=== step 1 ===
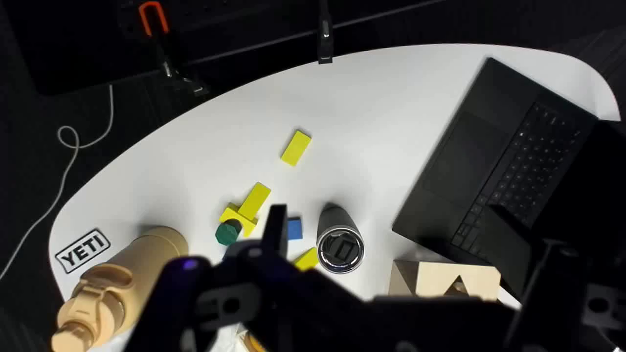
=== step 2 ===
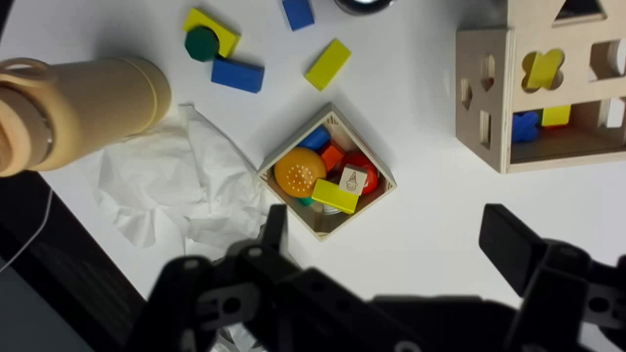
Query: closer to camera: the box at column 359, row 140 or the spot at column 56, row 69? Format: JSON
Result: {"value": "spot at column 56, row 69"}
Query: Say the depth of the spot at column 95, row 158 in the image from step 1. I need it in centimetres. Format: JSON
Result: {"value_cm": 133}
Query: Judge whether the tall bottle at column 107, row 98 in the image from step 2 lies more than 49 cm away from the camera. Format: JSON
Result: {"value": false}
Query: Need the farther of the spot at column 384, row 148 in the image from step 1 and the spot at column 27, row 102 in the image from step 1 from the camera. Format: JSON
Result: {"value": "spot at column 27, row 102 in the image from step 1"}
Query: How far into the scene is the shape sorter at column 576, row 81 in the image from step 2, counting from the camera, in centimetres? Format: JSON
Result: {"value_cm": 34}
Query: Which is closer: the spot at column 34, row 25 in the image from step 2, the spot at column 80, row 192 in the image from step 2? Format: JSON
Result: {"value": "spot at column 34, row 25 in the image from step 2"}
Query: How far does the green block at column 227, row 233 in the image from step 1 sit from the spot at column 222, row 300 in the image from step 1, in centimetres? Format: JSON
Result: {"value_cm": 53}
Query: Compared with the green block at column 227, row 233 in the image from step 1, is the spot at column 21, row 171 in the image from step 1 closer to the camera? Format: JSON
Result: {"value": false}
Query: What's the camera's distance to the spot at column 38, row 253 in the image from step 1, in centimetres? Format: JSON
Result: {"value_cm": 140}
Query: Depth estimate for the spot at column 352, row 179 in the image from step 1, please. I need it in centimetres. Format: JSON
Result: {"value_cm": 66}
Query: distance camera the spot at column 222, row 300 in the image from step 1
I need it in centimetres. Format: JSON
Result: {"value_cm": 11}
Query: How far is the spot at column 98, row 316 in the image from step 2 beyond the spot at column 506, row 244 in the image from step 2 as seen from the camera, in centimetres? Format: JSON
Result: {"value_cm": 144}
